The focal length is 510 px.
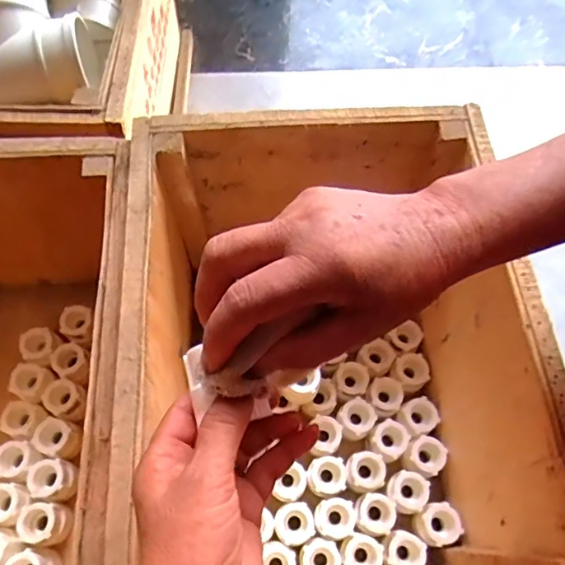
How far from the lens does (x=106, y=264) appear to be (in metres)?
0.393

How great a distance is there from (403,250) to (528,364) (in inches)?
7.75

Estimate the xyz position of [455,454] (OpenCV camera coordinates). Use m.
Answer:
(0.178, 0.177, 0.523)

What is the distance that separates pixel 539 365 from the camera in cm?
35.8

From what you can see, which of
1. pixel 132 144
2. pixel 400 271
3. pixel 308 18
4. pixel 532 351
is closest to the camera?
pixel 400 271

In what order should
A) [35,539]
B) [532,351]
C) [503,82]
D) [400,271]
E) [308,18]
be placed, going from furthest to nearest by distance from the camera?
1. [308,18]
2. [503,82]
3. [35,539]
4. [532,351]
5. [400,271]

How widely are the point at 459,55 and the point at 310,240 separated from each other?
2.798 feet

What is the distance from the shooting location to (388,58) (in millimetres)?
904

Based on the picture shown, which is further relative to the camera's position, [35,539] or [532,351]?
[35,539]

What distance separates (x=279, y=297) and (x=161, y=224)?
0.251 metres

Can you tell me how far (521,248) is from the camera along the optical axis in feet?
0.867

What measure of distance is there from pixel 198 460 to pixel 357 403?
0.357m

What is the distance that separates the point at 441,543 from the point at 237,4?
38.28 inches

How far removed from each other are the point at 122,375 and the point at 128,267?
0.279 ft

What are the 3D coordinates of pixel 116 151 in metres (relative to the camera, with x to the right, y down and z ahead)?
(-0.145, -0.114, 0.442)

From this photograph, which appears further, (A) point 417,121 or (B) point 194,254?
(B) point 194,254

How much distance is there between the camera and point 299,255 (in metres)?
0.223

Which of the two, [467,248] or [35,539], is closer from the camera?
[467,248]

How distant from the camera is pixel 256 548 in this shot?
0.819ft

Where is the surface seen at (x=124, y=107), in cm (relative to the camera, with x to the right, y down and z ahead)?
(-14.4, -15.9, 46.2)

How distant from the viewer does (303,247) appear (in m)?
0.224

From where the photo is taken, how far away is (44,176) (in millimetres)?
463

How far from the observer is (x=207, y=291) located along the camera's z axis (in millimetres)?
242
